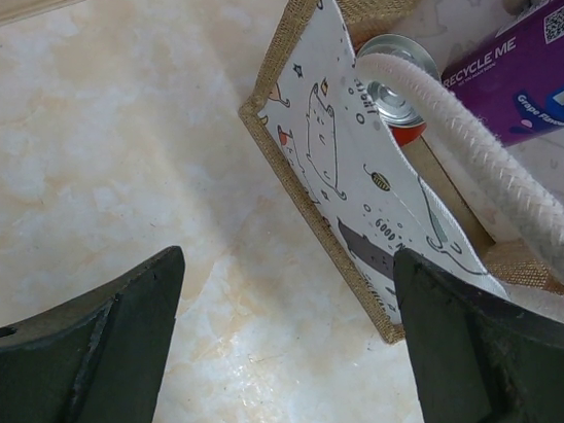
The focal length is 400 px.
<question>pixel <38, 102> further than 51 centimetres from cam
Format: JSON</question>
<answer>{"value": false}</answer>
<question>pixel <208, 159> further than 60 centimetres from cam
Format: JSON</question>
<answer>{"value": false}</answer>
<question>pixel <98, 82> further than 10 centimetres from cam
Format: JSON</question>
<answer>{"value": true}</answer>
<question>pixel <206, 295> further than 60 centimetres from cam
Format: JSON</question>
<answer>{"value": false}</answer>
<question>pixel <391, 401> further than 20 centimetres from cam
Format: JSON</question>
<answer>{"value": true}</answer>
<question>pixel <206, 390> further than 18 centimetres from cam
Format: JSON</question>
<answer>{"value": true}</answer>
